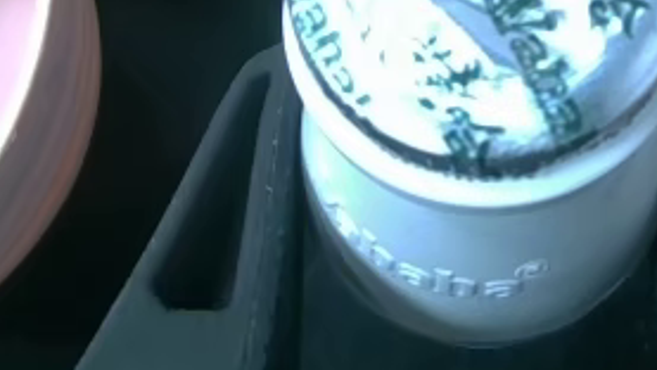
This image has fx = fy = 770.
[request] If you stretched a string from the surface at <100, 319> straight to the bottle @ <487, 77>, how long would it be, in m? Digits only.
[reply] 0.160
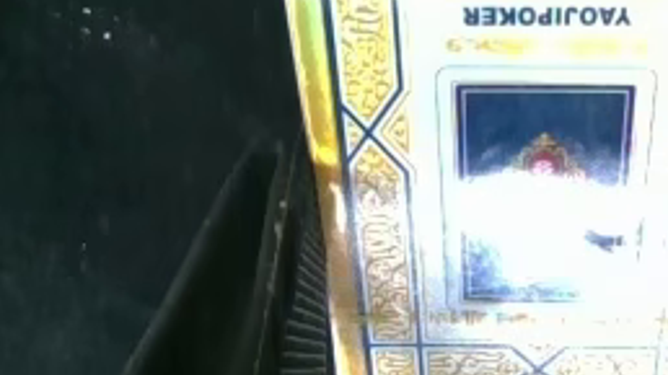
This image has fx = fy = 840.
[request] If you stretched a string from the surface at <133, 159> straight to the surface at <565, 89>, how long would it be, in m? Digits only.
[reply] 0.065
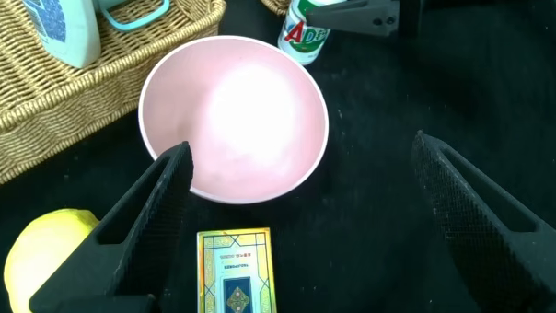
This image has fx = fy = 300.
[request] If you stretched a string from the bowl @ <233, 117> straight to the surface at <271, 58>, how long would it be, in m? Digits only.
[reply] 0.068
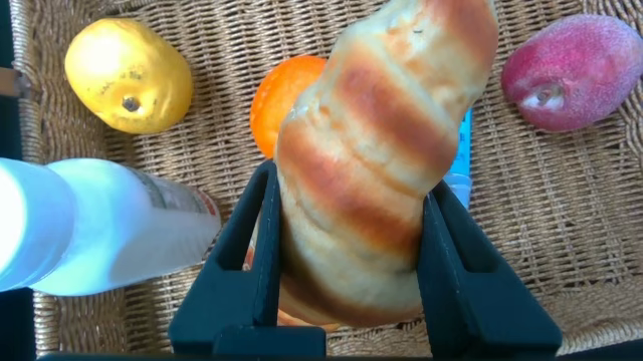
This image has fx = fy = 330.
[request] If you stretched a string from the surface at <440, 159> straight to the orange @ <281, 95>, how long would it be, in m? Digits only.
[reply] 0.114
